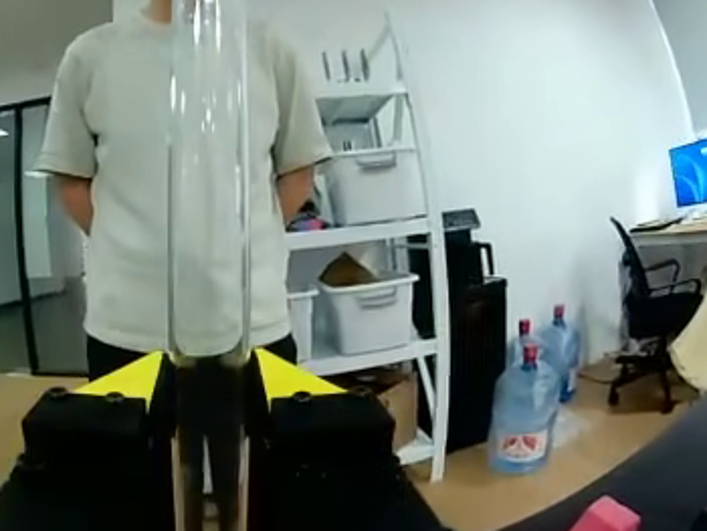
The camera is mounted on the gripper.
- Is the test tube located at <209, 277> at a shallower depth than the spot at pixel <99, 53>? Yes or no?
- yes
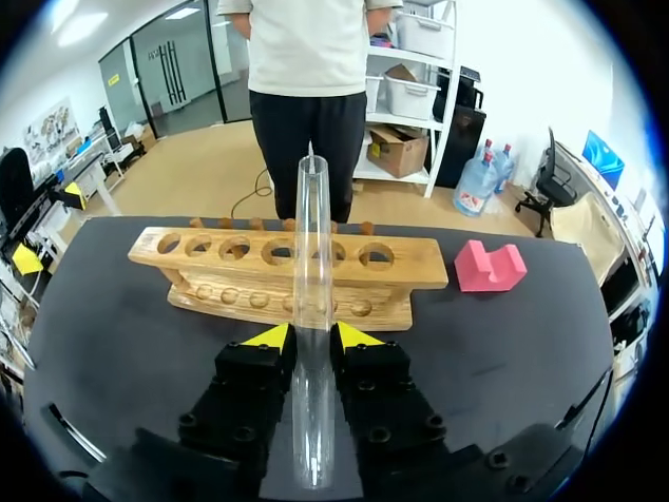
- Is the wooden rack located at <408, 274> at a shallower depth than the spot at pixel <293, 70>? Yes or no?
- yes
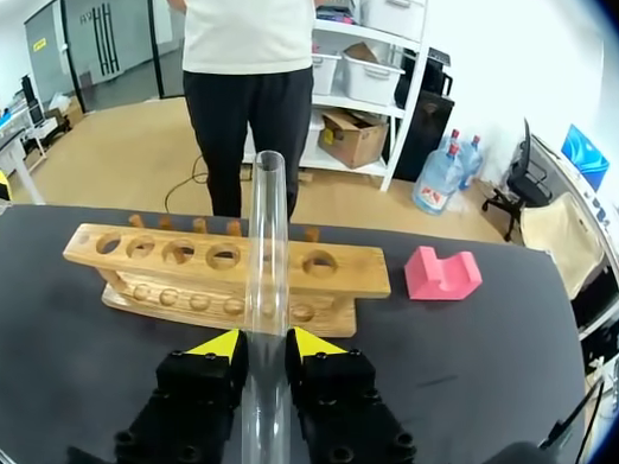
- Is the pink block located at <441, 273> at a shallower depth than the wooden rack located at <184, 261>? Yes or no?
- no
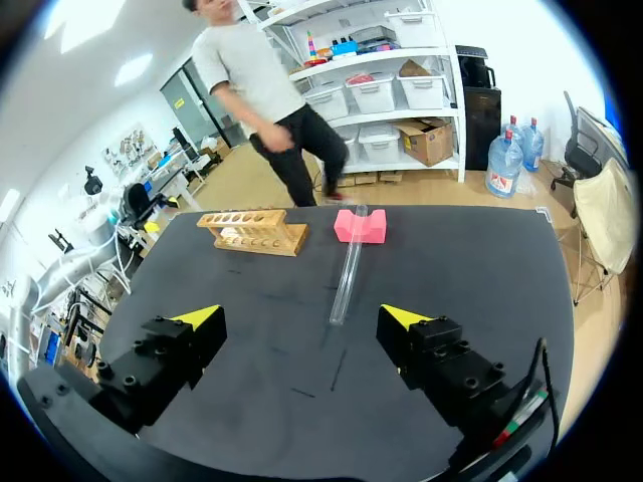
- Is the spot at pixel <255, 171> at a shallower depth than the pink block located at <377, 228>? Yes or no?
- no
